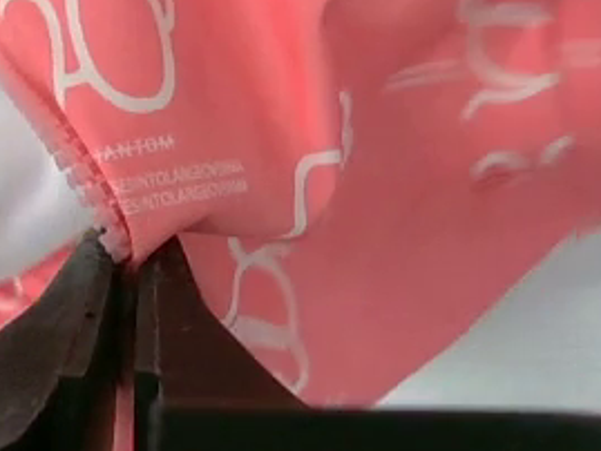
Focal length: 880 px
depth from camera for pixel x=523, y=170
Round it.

Looks like 9 inches.

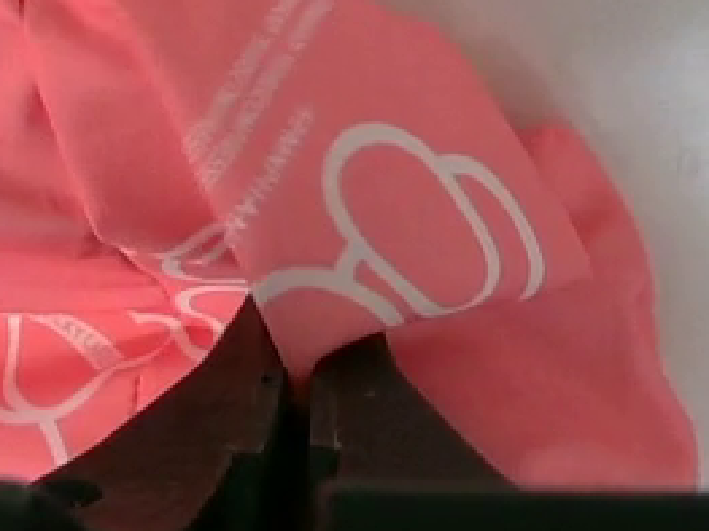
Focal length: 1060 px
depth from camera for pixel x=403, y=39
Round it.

Looks like 5 inches.

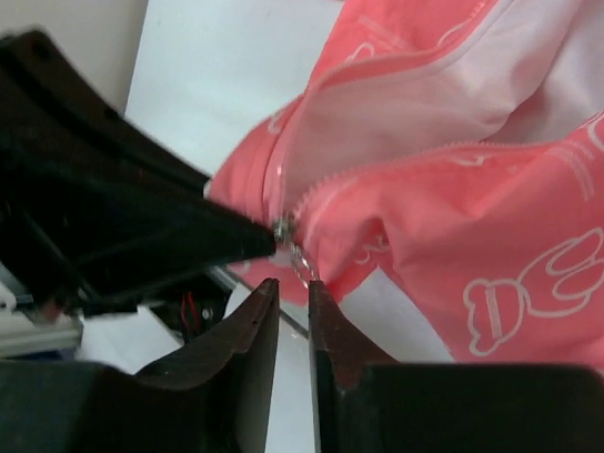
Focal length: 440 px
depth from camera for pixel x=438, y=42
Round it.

Looks like 11 inches.

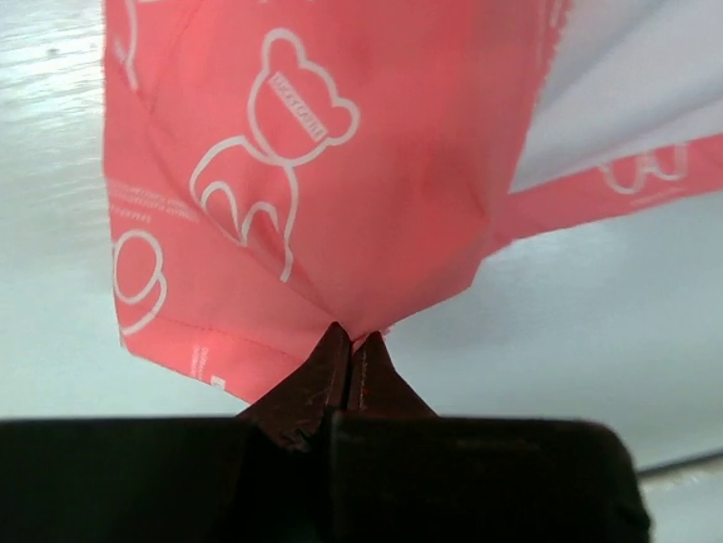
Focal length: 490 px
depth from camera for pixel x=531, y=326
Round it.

Looks like 9 inches.

